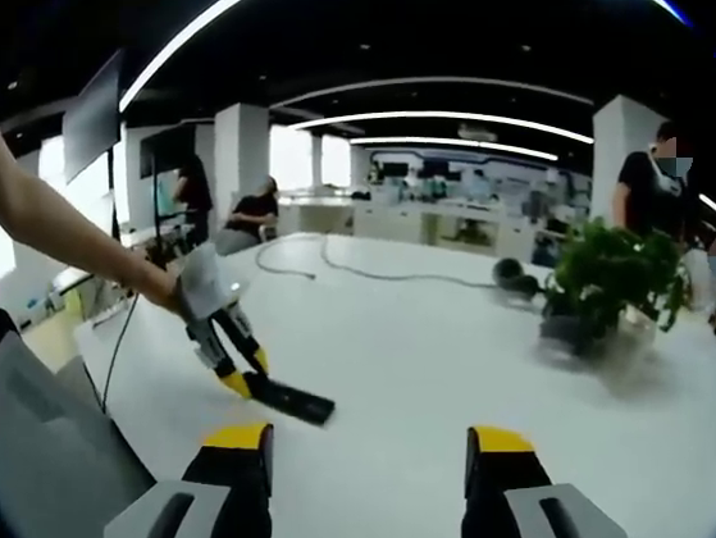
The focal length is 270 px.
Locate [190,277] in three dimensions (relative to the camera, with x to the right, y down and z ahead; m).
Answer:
(-0.187, 0.005, 0.261)

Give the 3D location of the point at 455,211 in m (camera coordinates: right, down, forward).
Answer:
(0.812, -0.492, 2.151)

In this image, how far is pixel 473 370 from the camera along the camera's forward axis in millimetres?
392

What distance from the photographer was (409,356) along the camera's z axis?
1.430ft

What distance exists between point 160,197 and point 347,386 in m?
2.290

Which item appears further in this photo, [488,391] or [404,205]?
[404,205]

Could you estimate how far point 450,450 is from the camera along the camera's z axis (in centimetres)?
25.7

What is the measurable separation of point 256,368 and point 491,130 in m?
3.790

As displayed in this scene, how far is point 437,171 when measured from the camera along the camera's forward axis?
11.849ft

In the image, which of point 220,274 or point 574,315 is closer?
point 220,274

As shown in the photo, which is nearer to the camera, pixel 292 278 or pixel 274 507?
pixel 274 507

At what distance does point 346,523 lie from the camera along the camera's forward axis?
0.572 feet

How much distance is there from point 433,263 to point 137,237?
274.8 cm

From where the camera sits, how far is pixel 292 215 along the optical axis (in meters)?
2.582

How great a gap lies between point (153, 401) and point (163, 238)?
2177mm

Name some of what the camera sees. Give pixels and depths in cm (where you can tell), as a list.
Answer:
- table [415, 351]: 44.7 cm
- plant [607, 279]

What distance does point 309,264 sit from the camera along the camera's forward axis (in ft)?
2.837

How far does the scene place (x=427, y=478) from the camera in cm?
22.3
